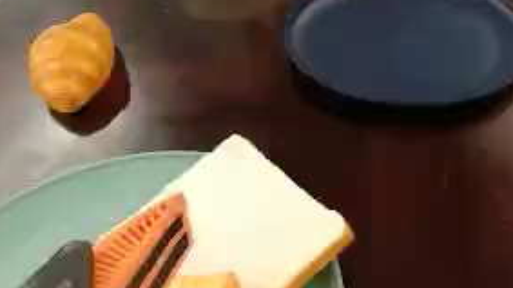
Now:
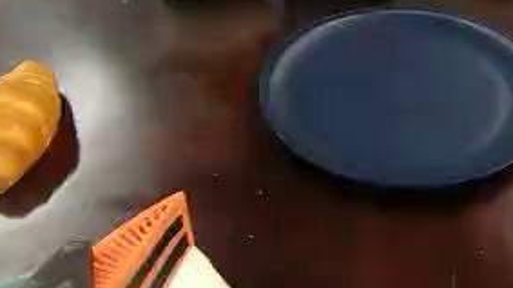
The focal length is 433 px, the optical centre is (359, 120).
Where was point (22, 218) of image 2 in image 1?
[89, 134]
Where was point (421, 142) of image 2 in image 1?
[421, 78]
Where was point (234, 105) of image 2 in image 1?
[261, 52]
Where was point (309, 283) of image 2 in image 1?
[329, 175]
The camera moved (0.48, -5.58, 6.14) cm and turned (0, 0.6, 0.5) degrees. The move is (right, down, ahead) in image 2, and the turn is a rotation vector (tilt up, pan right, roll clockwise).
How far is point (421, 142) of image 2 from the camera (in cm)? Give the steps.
Match in image 1: (421, 78)
Lens distortion: small
With the camera's turn undone = (421, 78) rotated by (0, -0.6, -0.5) degrees = (416, 78)
Disparity in y = 78 - 142 = -64 px
Pixels from centre = 78 - 120 = -42 px
Depth = (focal length × move down - pixels from centre × move ahead) / disparity = (433 × (-5.58) - (-42) × 6.14) / (-64) = (-2416.14 - (-257.88)) / (-64) = -2158.26 / (-64) = 33.7 cm
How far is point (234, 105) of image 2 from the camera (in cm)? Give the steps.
Match in image 1: (261, 52)
Lens distortion: small
With the camera's turn undone = (261, 52) rotated by (0, -0.6, -0.5) degrees = (256, 53)
Disparity in y = 53 - 105 = -52 px
Pixels from centre = 53 - 120 = -67 px
Depth = (focal length × move down - pixels from centre × move ahead) / disparity = (433 × (-5.58) - (-67) × 6.14) / (-52) = (-2416.14 - (-411.38)) / (-52) = -2004.76 / (-52) = 38.6 cm
